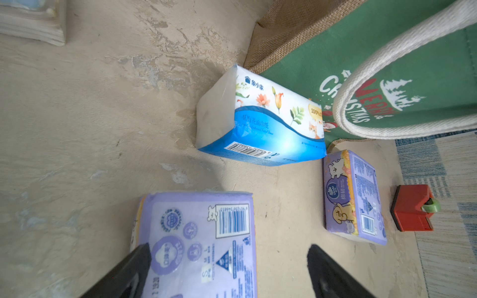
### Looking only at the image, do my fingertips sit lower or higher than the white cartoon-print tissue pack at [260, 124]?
Lower.

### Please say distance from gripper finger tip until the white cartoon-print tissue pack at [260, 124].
~8.9 cm.

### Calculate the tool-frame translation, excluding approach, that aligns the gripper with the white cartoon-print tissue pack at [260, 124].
Right 2.6 cm, up 3.7 cm.

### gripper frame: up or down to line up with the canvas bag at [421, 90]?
Up.

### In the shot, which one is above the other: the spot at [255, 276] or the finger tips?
The finger tips.

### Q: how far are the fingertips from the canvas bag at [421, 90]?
~24.8 cm.

